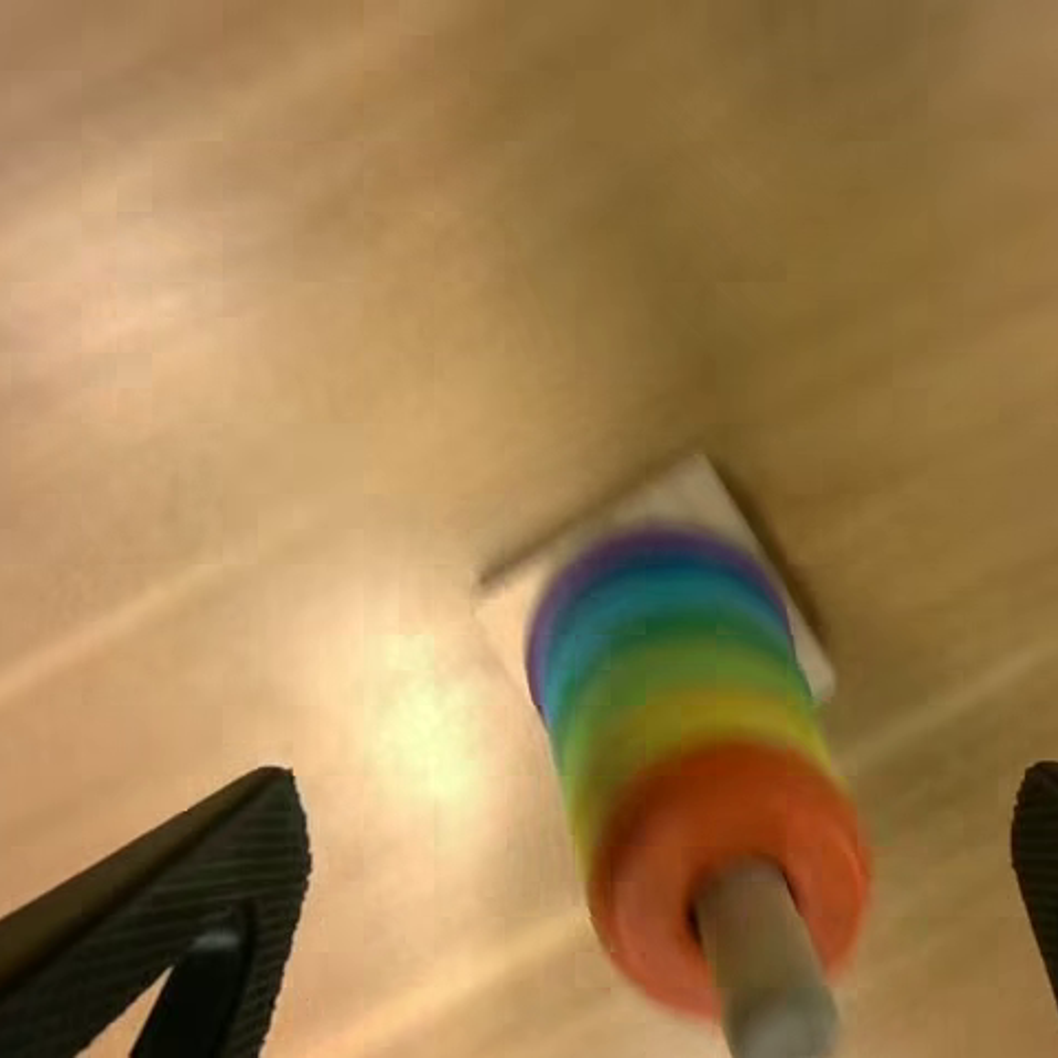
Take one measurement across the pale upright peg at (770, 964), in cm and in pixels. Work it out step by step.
Physical size ≈ 1.3 cm
Opposite edges: (717, 983), (815, 950)
Apparent size = √((815 − 717)² + (983 − 950)²) = 103 px
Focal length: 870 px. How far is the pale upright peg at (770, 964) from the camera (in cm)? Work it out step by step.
Distance = focal length × physical size ÷ apparent size = 870 × 1.3 ÷ 103 = 11.0 cm
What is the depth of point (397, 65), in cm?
24.8
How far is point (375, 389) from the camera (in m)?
0.261
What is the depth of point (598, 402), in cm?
26.9
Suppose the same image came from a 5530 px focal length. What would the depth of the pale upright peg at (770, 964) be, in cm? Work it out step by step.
Distance = focal length × physical size ÷ apparent size = 5530 × 1.3 ÷ 103 = 69.8 cm
